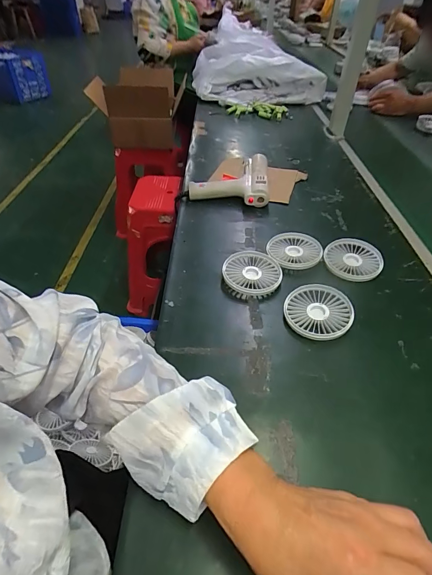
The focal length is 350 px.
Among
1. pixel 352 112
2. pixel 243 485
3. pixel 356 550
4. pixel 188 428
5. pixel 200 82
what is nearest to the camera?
pixel 356 550

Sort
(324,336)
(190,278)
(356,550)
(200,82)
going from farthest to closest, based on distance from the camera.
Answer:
(200,82) > (190,278) > (324,336) > (356,550)

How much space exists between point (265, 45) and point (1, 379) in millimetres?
1297

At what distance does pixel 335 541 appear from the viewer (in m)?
0.224

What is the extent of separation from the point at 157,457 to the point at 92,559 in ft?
0.489

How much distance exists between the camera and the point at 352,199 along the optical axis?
0.733m

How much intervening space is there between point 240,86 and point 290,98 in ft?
0.629

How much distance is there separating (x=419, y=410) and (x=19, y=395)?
38.1 centimetres

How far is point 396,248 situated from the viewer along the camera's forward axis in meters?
0.598

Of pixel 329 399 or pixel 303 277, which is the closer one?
pixel 329 399

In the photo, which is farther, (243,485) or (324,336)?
(324,336)

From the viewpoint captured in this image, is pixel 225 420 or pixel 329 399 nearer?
pixel 225 420

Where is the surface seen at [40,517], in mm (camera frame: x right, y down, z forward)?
(-123, 161, 242)

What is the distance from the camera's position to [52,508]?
0.828 ft

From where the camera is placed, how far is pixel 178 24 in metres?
1.378

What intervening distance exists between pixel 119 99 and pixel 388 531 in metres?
1.446

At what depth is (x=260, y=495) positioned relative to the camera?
0.252m

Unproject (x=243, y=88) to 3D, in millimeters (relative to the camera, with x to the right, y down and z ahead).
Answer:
(95, -694, 1204)

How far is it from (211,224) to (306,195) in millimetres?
235

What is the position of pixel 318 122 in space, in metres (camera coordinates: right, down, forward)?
(0.295, -0.478, 1.003)

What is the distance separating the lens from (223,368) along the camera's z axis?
418 mm

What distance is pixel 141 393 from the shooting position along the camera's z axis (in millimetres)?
303

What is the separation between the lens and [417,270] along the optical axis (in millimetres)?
553
